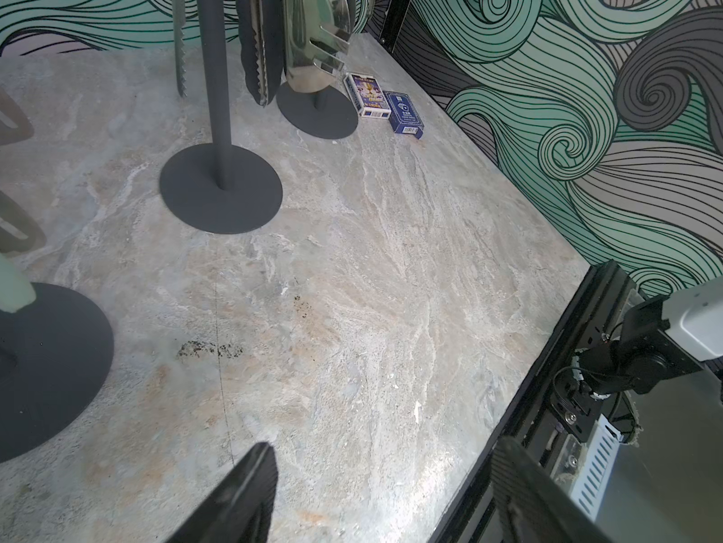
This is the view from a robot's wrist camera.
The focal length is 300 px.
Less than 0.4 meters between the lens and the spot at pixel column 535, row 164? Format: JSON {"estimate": false}
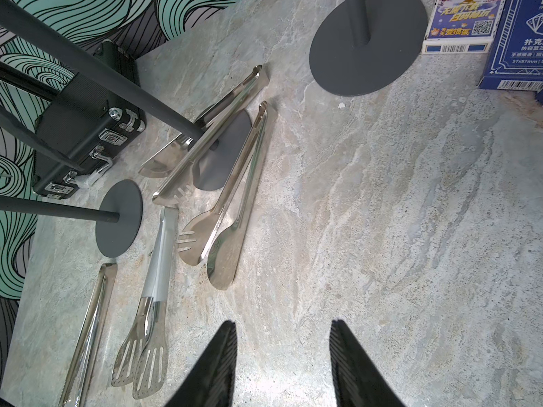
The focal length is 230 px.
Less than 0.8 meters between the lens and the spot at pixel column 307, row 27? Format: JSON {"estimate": true}
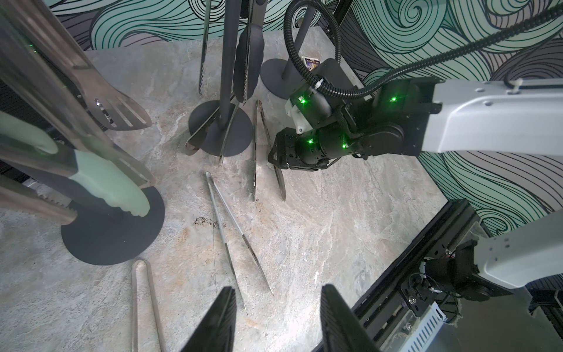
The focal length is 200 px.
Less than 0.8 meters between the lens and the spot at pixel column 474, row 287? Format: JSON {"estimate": true}
